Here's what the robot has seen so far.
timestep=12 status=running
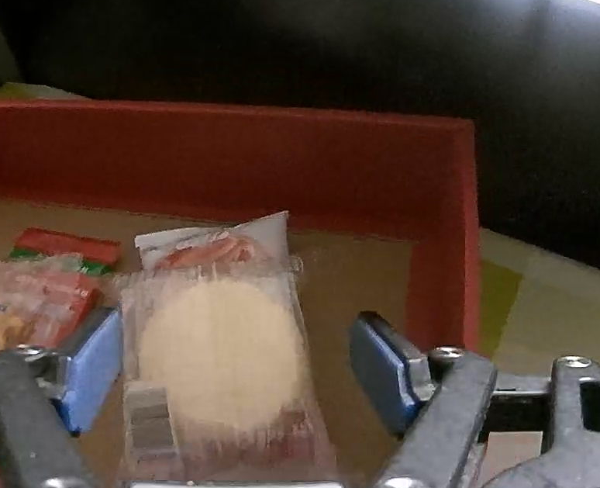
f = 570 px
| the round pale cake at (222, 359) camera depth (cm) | 18.0 |
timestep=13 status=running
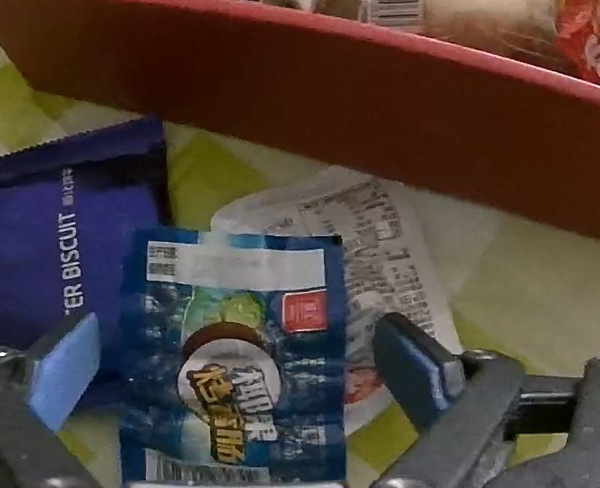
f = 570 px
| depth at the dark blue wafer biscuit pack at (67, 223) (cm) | 19.0 |
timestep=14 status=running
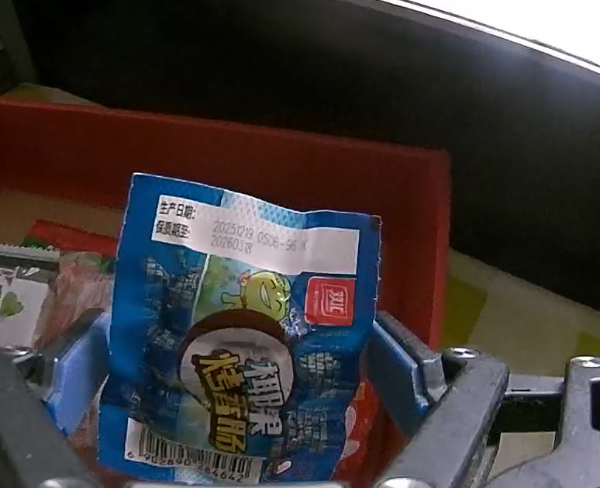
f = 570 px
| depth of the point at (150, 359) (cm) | 12.6 |
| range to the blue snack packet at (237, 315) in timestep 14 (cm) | 12.5 |
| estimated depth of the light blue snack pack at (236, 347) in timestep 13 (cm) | 13.0 |
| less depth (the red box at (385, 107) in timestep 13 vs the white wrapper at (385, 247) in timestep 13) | red box |
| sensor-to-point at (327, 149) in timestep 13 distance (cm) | 19.5 |
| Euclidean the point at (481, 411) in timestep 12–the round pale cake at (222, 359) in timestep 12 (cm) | 11.3 |
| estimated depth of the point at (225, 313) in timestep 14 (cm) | 12.5 |
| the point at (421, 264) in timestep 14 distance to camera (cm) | 25.2 |
